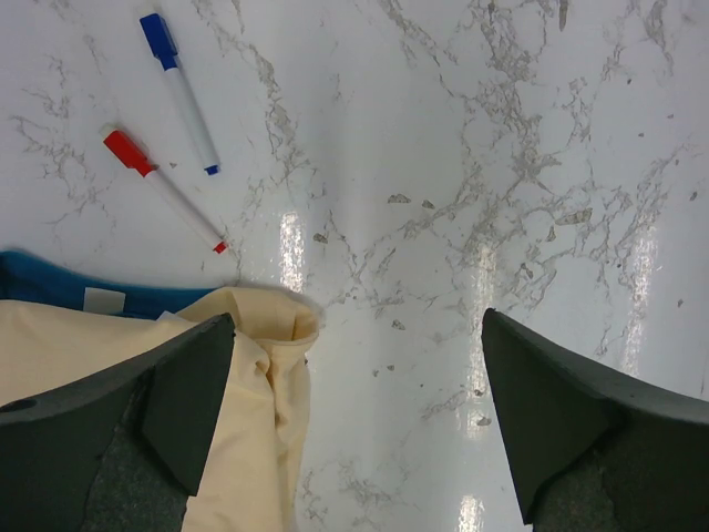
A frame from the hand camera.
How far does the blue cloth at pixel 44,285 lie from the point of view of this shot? 12.1 in
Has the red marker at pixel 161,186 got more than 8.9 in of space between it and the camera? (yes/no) Yes
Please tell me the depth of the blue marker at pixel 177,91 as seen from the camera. 11.2 in
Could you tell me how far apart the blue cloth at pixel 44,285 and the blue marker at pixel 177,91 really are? 6.6 in
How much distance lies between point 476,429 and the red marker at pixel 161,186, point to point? 11.5 in
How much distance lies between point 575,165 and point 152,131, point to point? 11.6 in
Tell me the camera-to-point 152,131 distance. 11.6 in
